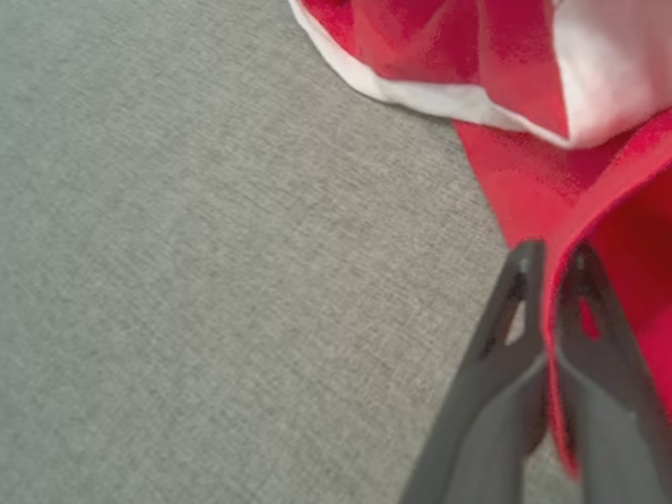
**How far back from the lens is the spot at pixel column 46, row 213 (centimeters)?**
Approx. 24.1 cm

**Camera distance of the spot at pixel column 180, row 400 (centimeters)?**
Approx. 18.3 cm

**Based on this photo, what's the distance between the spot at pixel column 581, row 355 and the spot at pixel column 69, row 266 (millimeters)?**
Approx. 182 mm

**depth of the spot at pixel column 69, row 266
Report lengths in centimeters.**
Approx. 22.4 cm

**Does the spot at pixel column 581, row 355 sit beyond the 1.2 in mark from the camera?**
Yes

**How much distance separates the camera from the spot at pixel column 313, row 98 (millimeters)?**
Approx. 208 mm

